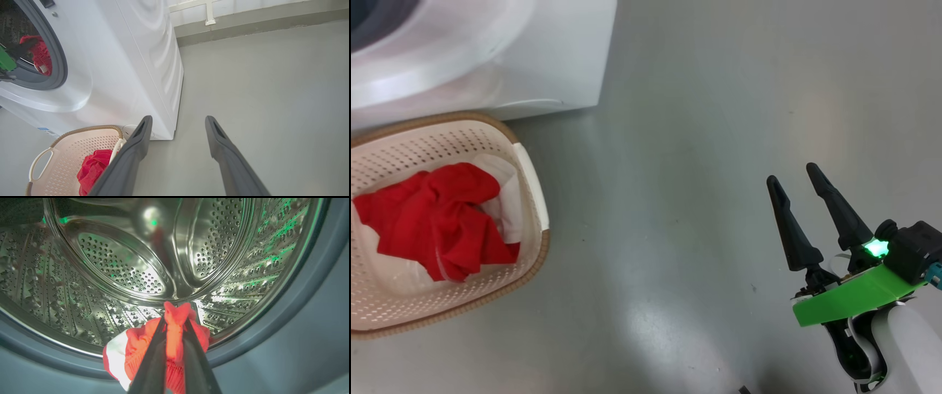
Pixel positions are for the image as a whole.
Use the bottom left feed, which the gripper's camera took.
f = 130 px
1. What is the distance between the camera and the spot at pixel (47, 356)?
I'd say 161 millimetres.
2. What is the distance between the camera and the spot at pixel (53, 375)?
I'd say 152 millimetres.
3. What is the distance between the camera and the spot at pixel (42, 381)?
I'd say 142 millimetres.
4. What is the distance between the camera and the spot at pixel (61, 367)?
I'd say 162 millimetres.
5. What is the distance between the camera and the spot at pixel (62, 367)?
I'd say 163 millimetres.
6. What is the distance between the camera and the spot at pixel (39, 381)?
I'd say 139 millimetres.
